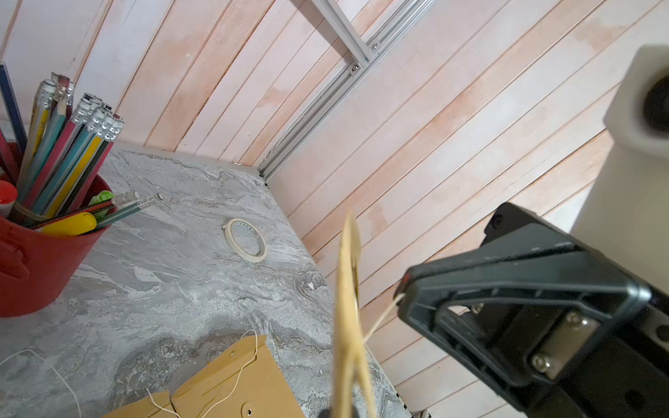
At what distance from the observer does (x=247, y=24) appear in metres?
0.557

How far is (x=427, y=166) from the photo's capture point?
2.464 ft

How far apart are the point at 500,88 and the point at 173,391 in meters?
0.765

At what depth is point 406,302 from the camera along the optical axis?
110mm

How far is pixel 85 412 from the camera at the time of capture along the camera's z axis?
0.279 meters

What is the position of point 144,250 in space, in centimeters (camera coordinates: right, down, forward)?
(-25.9, 5.5, 43.5)

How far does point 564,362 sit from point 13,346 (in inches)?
15.92

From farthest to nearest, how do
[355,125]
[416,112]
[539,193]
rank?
[355,125], [416,112], [539,193]

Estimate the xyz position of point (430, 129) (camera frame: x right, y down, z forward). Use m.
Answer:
(0.221, -0.167, 0.747)

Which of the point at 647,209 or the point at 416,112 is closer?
the point at 647,209

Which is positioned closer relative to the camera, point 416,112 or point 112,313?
point 112,313

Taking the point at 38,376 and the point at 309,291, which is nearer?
the point at 38,376

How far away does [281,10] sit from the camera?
577 millimetres

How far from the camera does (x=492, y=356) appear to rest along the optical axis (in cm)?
12.8

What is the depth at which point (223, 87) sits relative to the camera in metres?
0.619

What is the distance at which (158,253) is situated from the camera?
1.471 feet

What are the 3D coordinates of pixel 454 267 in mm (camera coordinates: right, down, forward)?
(43, 20, 113)

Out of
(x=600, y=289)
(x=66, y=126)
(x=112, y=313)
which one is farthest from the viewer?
(x=112, y=313)

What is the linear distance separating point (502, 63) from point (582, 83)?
15.2 cm

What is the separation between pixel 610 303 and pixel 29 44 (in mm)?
572

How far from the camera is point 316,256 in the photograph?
33.80 inches

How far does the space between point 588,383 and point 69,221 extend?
338mm

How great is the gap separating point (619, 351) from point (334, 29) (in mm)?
634
